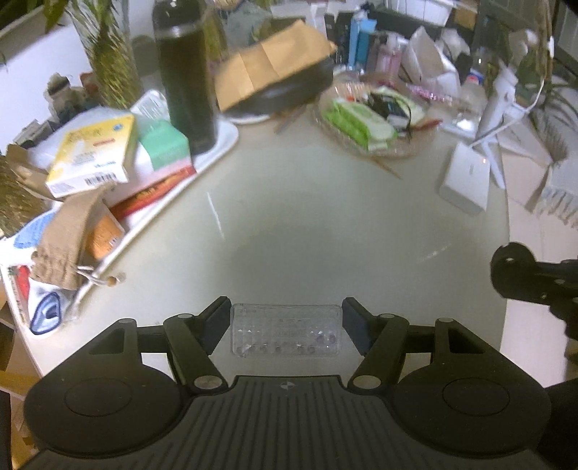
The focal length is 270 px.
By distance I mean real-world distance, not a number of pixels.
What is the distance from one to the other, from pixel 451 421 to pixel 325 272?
0.241 meters

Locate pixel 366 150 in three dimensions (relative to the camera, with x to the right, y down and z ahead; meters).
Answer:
(0.119, -0.136, 0.376)

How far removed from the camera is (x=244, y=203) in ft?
1.091

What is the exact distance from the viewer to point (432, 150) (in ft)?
1.359

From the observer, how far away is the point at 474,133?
43.5 cm

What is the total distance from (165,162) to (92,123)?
136 millimetres

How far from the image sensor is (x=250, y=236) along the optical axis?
304 millimetres

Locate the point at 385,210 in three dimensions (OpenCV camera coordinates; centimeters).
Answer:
(12.8, -3.9, 33.0)

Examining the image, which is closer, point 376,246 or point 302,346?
point 302,346

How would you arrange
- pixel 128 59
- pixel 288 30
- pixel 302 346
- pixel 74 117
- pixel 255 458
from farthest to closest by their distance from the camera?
pixel 74 117 → pixel 288 30 → pixel 128 59 → pixel 302 346 → pixel 255 458

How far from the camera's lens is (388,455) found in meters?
0.036

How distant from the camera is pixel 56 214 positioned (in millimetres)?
221

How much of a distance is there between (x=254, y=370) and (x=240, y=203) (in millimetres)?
200

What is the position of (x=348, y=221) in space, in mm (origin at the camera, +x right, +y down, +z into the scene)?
(74, -23, 318)

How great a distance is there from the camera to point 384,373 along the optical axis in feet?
0.208

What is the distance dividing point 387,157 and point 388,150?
0.014 meters

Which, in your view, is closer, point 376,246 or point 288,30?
point 376,246

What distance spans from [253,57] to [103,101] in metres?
0.258

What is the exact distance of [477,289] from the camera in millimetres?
267

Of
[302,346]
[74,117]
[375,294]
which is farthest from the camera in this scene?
[74,117]

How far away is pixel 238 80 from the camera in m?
0.356

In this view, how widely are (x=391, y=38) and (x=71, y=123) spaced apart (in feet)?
2.281

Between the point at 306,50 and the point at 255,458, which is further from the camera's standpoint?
the point at 306,50
